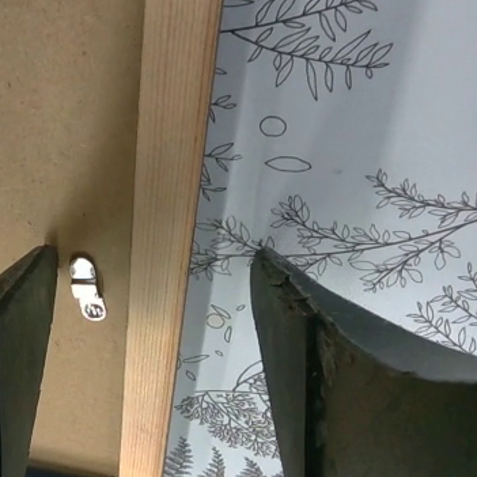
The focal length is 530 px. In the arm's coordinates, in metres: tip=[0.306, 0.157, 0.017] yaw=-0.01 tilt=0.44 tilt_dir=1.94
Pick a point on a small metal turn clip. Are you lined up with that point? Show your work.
Small metal turn clip: pixel (84, 276)
Going straight down, the gripper lands at: (151, 260)
Error right in the picture ~ -0.019 m
Error up in the picture ~ -0.006 m
Picture right, in the arm's axes = (cos(yaw), sin(yaw)) = (cos(-0.01), sin(-0.01)) = (1.000, -0.010)
Picture up, in the arm's axes = (-sin(yaw), cos(yaw)) = (0.010, 1.000)
Move = error right * picture right + error up * picture up = -0.019 * (1.000, -0.010) + (-0.006) * (0.010, 1.000) = (-0.019, -0.006) m
Target = tip + move = (0.306, 0.157) + (-0.019, -0.006) = (0.287, 0.151) m
Length of the move = sqrt((-0.019)**2 + (-0.006)**2) = 0.01992 m
Lined up (within 0.02 m)? 0.01992 < 0.02, so yes
